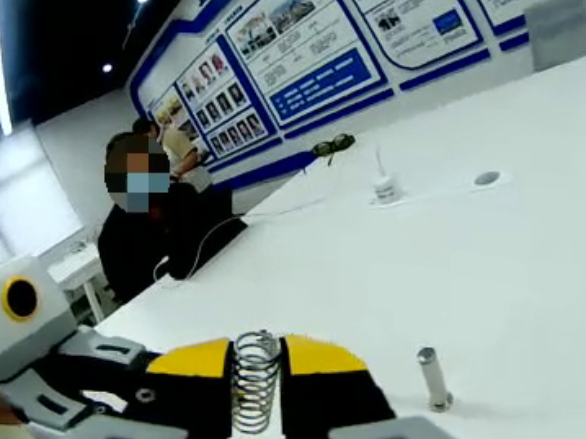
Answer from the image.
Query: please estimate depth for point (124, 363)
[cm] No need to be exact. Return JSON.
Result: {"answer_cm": 18}
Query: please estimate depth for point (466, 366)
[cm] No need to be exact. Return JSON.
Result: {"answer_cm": 22}
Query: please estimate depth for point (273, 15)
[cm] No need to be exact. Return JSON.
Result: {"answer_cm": 239}
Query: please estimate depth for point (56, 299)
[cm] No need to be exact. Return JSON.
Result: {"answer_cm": 18}
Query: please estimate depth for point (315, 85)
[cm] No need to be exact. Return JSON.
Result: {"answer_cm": 260}
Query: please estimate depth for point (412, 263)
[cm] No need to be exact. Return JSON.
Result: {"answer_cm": 38}
